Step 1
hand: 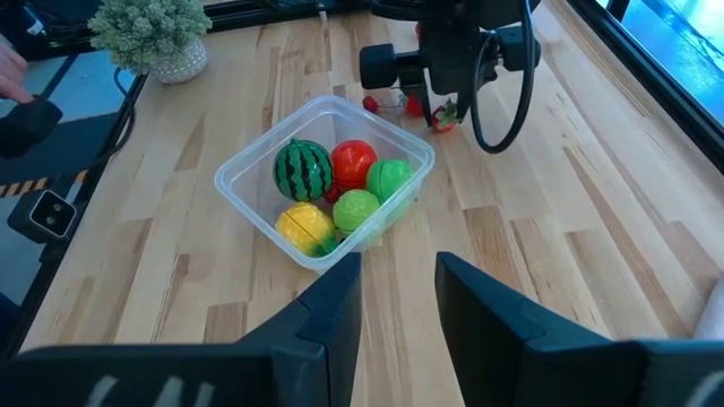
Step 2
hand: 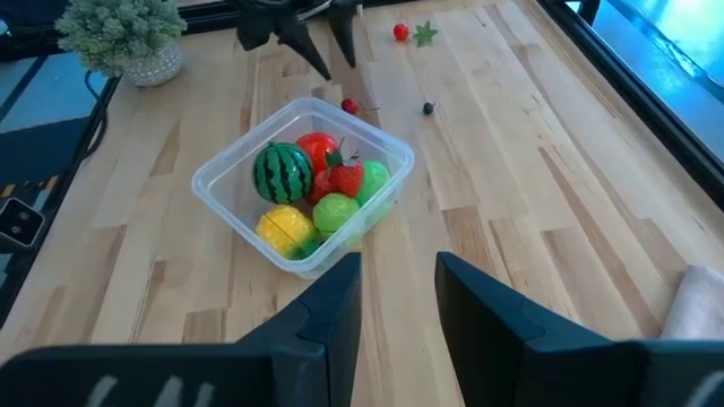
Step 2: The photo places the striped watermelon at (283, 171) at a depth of 369mm.
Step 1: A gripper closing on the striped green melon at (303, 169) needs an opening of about 60mm.
